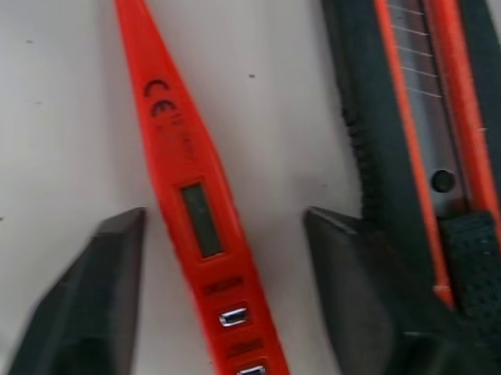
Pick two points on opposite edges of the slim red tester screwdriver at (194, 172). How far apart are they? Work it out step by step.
True size ≈ 1.5 cm
Edge pixels: (154, 186), (220, 164)
Apparent size = sqrt((220 - 154)^2 + (186 - 164)^2) = 70 px
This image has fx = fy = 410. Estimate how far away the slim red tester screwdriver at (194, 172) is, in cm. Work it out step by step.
Distance = focal length * true size / apparent size = 410 * 1.5 / 70 = 8.8 cm
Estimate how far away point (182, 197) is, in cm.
8.9
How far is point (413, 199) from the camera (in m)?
0.085
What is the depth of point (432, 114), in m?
0.089
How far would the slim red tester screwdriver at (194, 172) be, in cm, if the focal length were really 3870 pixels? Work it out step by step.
Distance = focal length * true size / apparent size = 3870 * 1.5 / 70 = 82.9 cm
